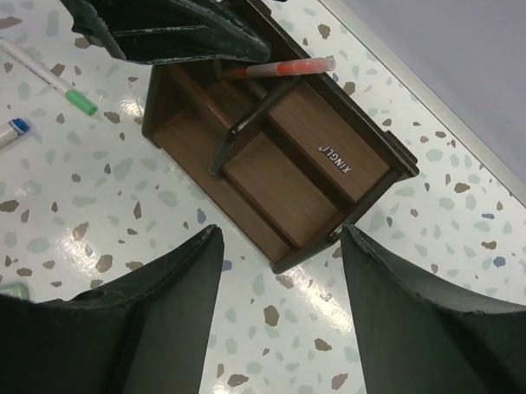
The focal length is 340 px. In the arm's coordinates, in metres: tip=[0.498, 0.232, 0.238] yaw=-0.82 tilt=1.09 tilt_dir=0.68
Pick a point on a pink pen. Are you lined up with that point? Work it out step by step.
Pink pen: at (314, 65)
Going straight down, the gripper lands at: (256, 248)
Error right in the picture ~ 0.027 m
Error up in the picture ~ 0.110 m
Picture right, in the arm's axes = (cos(yaw), sin(yaw)) = (cos(-0.82), sin(-0.82)) = (0.682, -0.731)
Picture up, in the arm's axes = (-sin(yaw), cos(yaw)) = (0.731, 0.682)
Move = error right * picture right + error up * picture up = 0.027 * (0.682, -0.731) + 0.110 * (0.731, 0.682) = (0.099, 0.055) m
Target = tip + move = (0.498, 0.232) + (0.099, 0.055) = (0.597, 0.287) m
Distance to move = sqrt(0.099**2 + 0.055**2) = 0.113 m
Lined up (within 0.02 m)? 0.113 >= 0.02, so no
